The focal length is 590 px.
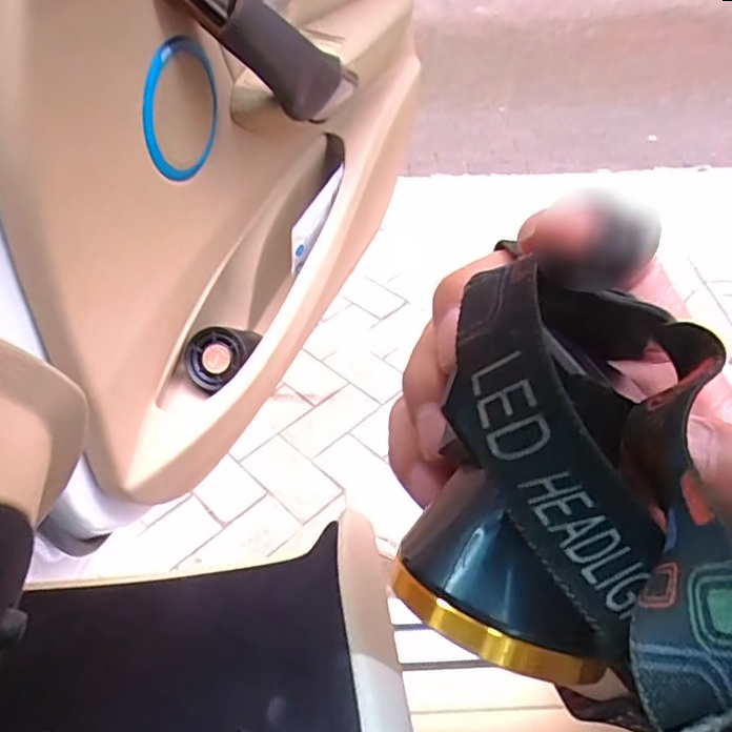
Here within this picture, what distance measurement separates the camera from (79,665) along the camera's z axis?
0.909ft

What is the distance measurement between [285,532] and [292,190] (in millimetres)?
611

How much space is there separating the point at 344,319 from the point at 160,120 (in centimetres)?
102.2

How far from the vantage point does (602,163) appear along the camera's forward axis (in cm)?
235.1

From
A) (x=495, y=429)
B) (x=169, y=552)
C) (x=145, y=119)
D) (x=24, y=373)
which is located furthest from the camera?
(x=169, y=552)

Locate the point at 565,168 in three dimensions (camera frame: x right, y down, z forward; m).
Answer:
(0.885, -0.876, 2.623)

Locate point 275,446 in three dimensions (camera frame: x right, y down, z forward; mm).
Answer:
(-184, 163, 1196)

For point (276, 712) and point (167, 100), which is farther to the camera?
point (167, 100)

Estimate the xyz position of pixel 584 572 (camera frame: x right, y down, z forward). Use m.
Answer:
(0.038, 0.036, 0.103)

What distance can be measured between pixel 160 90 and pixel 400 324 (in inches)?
39.99

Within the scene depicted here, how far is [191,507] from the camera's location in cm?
109.6

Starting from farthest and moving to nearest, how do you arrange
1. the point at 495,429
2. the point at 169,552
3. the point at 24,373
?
the point at 169,552
the point at 24,373
the point at 495,429

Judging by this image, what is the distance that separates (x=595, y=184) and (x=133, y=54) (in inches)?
91.20

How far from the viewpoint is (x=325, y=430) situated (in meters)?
1.214

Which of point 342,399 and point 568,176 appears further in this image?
point 568,176

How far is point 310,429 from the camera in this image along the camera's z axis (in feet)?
3.969

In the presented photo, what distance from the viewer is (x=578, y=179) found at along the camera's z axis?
2.446m

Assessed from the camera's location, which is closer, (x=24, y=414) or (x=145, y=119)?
(x=24, y=414)

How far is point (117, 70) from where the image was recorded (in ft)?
1.514

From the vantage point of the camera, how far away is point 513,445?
0.101 metres

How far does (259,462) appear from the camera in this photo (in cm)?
118.6

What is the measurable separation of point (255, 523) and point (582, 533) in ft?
3.449

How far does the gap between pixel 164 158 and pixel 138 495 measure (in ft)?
1.013
